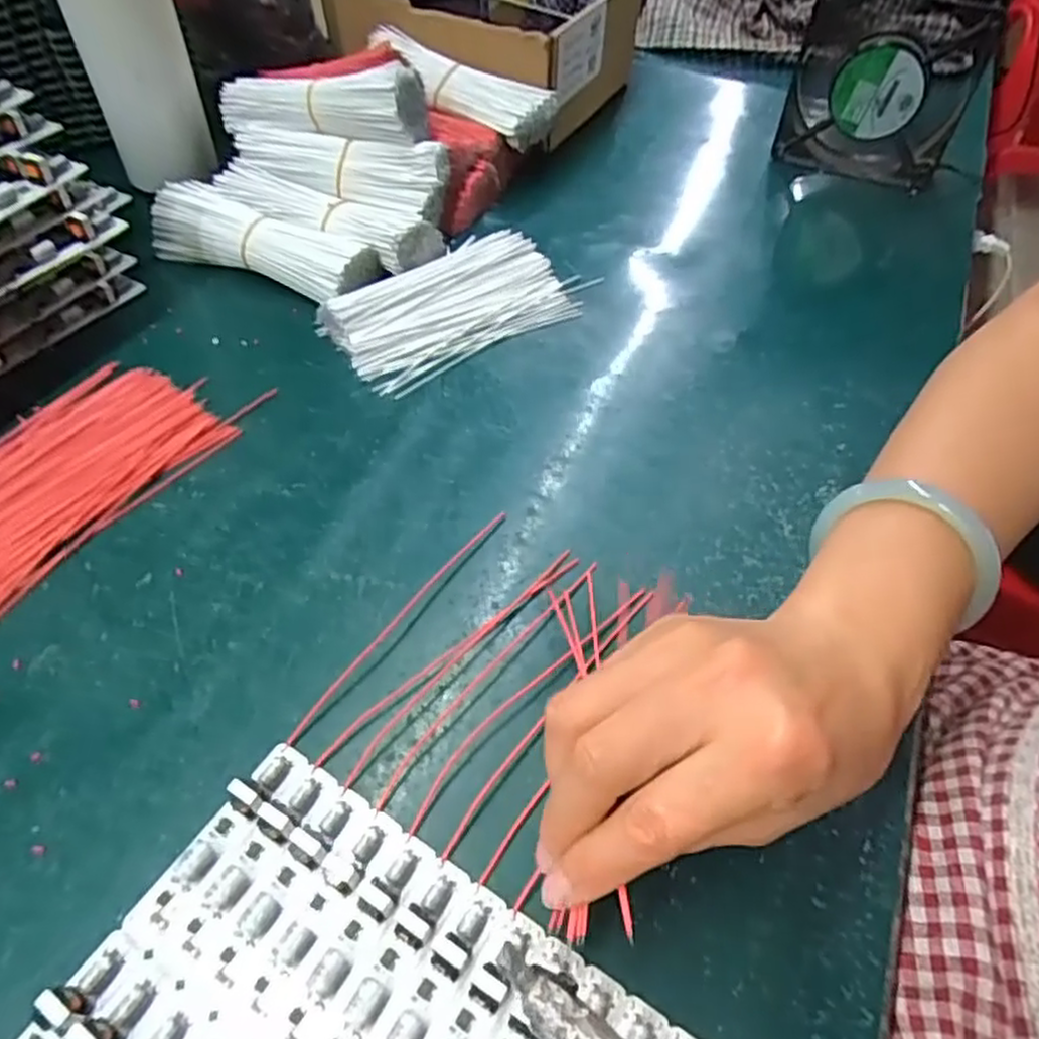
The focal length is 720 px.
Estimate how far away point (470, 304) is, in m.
0.432
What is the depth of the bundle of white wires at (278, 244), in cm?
45.7
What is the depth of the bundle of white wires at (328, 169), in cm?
47.4
